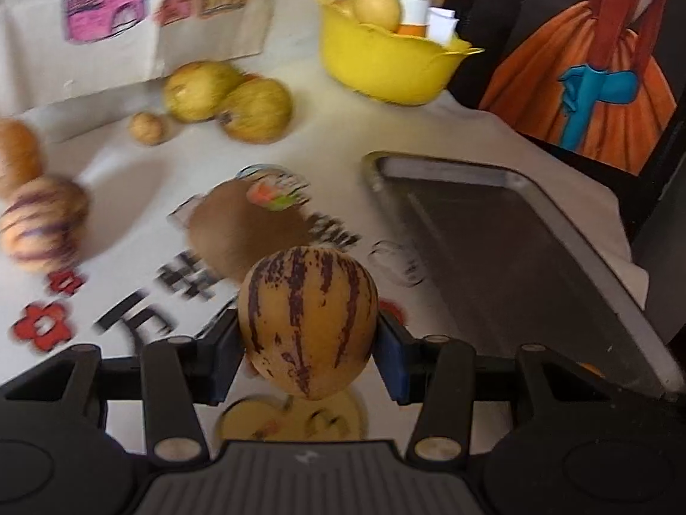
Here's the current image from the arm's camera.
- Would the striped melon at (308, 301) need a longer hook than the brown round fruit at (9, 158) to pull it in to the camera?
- No.
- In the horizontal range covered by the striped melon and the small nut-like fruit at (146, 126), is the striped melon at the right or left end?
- Right.
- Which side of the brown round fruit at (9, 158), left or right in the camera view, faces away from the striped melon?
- Left.
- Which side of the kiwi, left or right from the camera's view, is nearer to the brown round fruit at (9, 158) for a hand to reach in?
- Left.
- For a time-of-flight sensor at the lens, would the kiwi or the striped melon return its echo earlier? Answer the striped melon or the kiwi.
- The striped melon.
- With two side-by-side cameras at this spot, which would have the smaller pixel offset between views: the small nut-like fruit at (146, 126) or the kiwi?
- The small nut-like fruit.
